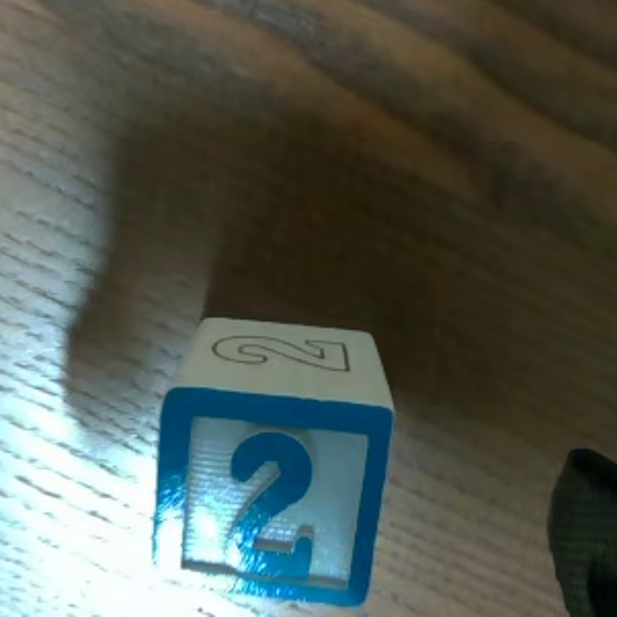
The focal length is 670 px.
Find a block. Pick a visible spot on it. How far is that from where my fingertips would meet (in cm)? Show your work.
Where the fingertips would meet: pixel (257, 485), depth ≈ 9.5 cm
Block: pixel (279, 408), depth ≈ 8.3 cm
Forward = object depth − fingertip depth = 8.3 − 9.5 = -1.2 cm
Right of the fingertips ≈ 0.3 cm
Down from the fingertips ≈ -1.4 cm
Straight-line distance = √(forward² + right² + down²) = √((-1.2)² + 0.3² + (-1.4)²) = 1.9 cm
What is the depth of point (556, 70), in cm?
10.2
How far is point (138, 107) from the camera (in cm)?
10.7
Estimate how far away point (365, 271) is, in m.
0.110
